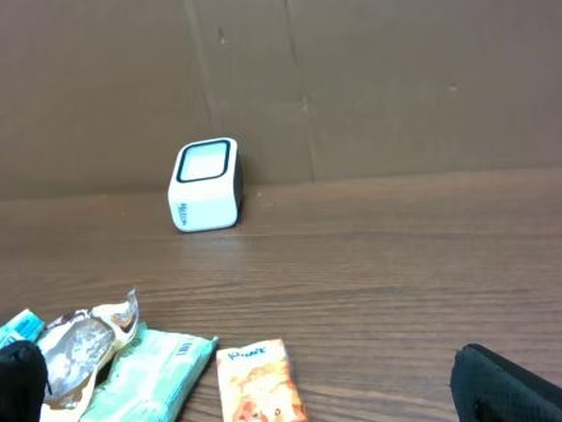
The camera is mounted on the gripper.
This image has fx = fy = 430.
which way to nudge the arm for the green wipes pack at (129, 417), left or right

My answer: left.

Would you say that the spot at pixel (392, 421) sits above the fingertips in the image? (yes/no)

No.

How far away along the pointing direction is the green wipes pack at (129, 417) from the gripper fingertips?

12.5 centimeters more.

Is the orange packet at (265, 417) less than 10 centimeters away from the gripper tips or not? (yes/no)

No.

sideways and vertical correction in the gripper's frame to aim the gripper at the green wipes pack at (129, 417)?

The gripper should go 8.2 centimeters left and 17.1 centimeters down.

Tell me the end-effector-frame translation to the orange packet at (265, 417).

In the end effector's own frame, reaching the orange packet at (265, 417) takes a move of 0.8 centimeters right, 15.5 centimeters down and 11.3 centimeters forward.

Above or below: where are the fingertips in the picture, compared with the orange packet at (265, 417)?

In the picture, the fingertips are above the orange packet at (265, 417).

